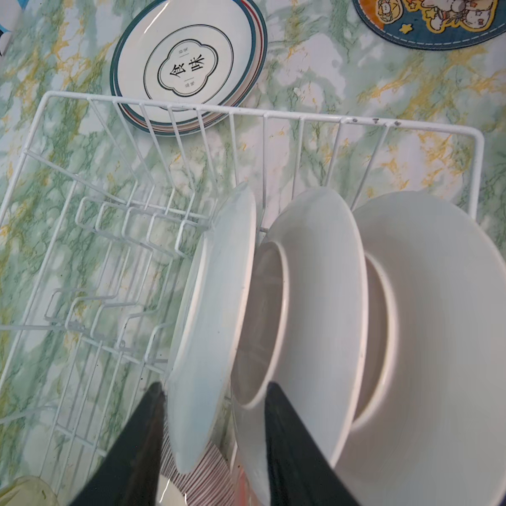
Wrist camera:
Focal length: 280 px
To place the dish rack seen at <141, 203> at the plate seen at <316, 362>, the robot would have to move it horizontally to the right in the image.
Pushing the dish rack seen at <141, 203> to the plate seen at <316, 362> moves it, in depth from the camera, closer
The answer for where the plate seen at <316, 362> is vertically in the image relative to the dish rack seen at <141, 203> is down.
